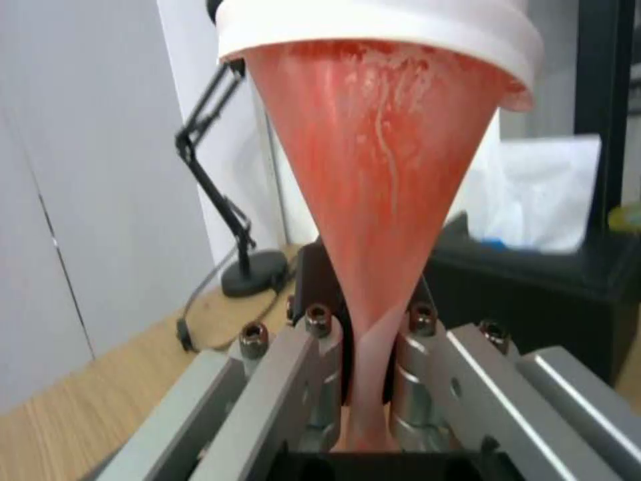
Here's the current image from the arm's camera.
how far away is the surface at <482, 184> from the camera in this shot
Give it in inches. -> It's about 16.0 inches away.
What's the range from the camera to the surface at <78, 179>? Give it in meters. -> Depth: 0.841 meters.
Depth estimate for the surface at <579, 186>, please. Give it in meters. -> 0.330 meters or so.
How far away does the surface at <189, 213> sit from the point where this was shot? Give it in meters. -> Roughly 1.066 meters from the viewpoint.
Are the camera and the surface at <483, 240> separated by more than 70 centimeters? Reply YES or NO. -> NO.
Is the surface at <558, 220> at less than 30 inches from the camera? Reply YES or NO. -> YES.
